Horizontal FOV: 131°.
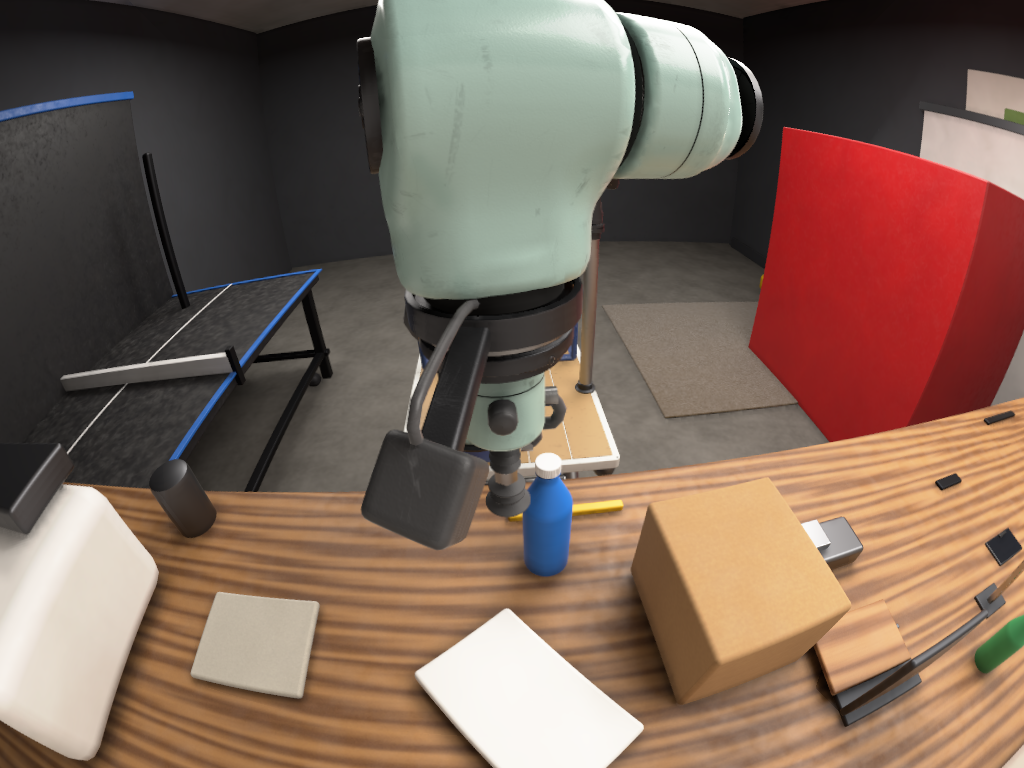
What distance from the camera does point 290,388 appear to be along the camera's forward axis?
9.718 ft

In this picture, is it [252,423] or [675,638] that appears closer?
[675,638]

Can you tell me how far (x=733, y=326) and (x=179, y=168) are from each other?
497.8cm

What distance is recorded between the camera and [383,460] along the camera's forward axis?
103 millimetres

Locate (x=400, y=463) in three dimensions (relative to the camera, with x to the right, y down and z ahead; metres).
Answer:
(-0.026, 0.019, 0.102)

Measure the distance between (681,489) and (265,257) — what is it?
526.0 centimetres

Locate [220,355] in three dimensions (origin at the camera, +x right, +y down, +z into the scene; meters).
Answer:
(-1.246, -0.122, 1.642)

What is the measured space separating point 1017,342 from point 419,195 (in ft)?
10.354

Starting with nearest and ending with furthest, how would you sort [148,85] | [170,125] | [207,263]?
[148,85]
[170,125]
[207,263]

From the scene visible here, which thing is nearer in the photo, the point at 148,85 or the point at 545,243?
the point at 545,243

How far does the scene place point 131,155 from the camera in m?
2.021

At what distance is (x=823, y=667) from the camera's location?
469 mm

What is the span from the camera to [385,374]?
306.0 centimetres

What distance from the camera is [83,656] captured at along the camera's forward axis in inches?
14.82

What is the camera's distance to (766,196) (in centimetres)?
448.4

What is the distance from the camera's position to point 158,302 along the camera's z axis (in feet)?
8.299

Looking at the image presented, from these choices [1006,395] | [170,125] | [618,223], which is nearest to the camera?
[1006,395]

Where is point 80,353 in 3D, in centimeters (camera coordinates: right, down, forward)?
(-251.8, -17.8, 175.9)

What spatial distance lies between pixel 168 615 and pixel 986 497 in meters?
1.885

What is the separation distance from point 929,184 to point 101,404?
3.977 m

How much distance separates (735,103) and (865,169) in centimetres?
251.6

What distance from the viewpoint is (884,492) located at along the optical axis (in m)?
0.763
